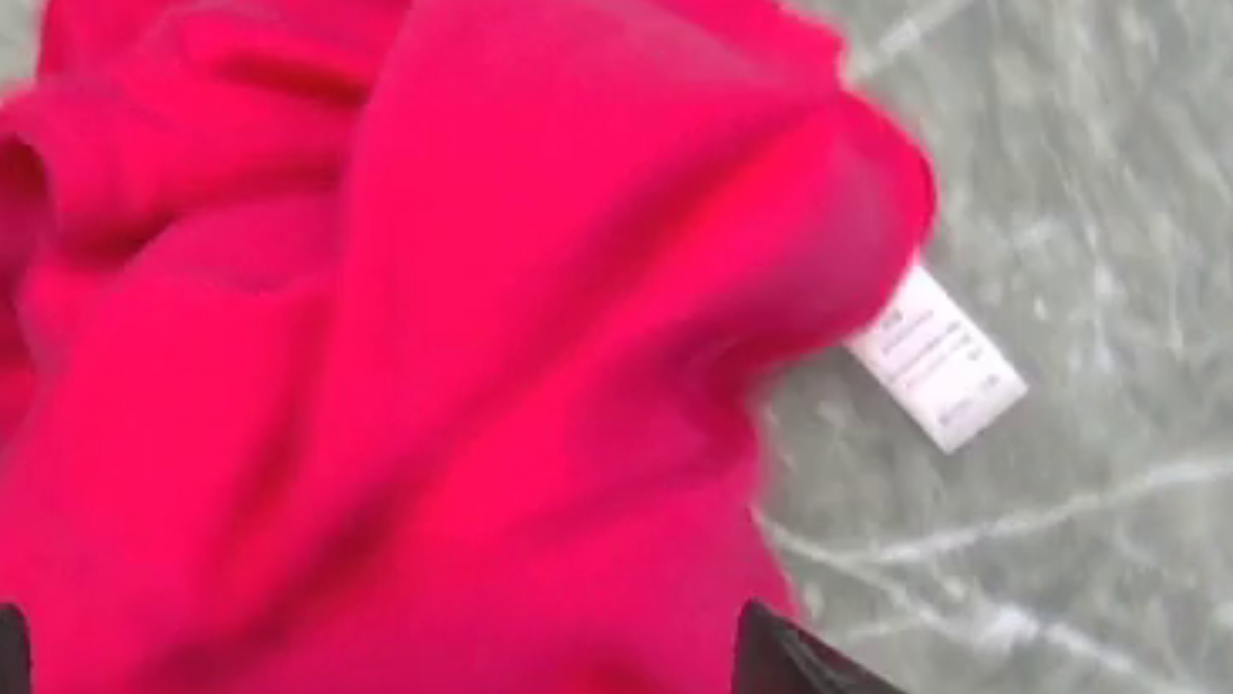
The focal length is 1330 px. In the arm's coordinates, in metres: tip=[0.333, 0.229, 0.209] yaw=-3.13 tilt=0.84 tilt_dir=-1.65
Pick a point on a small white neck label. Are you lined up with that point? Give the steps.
Small white neck label: pixel (921, 348)
Going straight down, the gripper lands at: (333, 514)
Error right in the picture ≈ 0.157 m
Error up in the picture ≈ 0.043 m
Picture right, in the arm's axes = (cos(yaw), sin(yaw)) = (cos(-3.13), sin(-3.13)) = (-1.000, -0.012)
Picture up, in the arm's axes = (-sin(yaw), cos(yaw)) = (0.012, -1.000)
Move = error right × picture right + error up × picture up = 0.157 × (-1.000, -0.012) + 0.043 × (0.012, -1.000) = (-0.156, -0.045) m
Target = tip + move = (0.333, 0.229) + (-0.156, -0.045) = (0.177, 0.184) m
Length of the move = √((-0.156)² + (-0.045)²) = 0.162 m
Lined up (within 0.02 m)? 0.162 ≥ 0.02, so no
